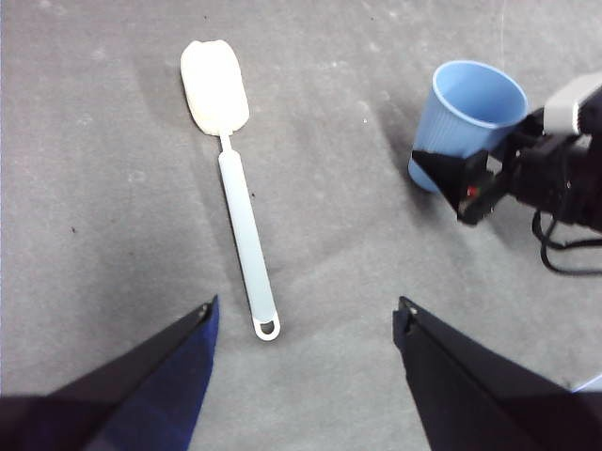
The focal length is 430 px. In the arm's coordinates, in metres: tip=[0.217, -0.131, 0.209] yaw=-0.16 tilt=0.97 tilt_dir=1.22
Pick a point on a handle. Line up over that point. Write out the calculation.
Handle: pixel (266, 323)
Where the gripper would land: (230, 421)
Error right in the picture ~ 0.020 m
Error up in the picture ~ 0.070 m
Picture right, in the arm's axes = (cos(yaw), sin(yaw)) = (cos(-0.16), sin(-0.16)) = (0.987, -0.159)
Picture up, in the arm's axes = (-sin(yaw), cos(yaw)) = (0.159, 0.987)
Move = error right * picture right + error up * picture up = 0.020 * (0.987, -0.159) + 0.070 * (0.159, 0.987) = (0.031, 0.066) m
Goal = tip + move = (0.217, -0.131) + (0.031, 0.066) = (0.248, -0.065) m
Distance to move = sqrt(0.031**2 + 0.066**2) = 0.073 m
Lined up before the move (within 0.02 m)? 0.073 >= 0.02, so no
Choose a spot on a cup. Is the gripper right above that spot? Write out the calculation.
Cup: pixel (475, 103)
Where the gripper would land: (230, 421)
Error right in the picture ~ 0.196 m
Error up in the picture ~ 0.277 m
Picture right, in the arm's axes = (cos(yaw), sin(yaw)) = (cos(-0.16), sin(-0.16)) = (0.987, -0.159)
Picture up, in the arm's axes = (-sin(yaw), cos(yaw)) = (0.159, 0.987)
Move = error right * picture right + error up * picture up = 0.196 * (0.987, -0.159) + 0.277 * (0.159, 0.987) = (0.237, 0.242) m
Goal = tip + move = (0.217, -0.131) + (0.237, 0.242) = (0.454, 0.111) m
Distance to move = sqrt(0.237**2 + 0.242**2) = 0.339 m
Lined up (within 0.02 m)? 0.339 >= 0.02, so no
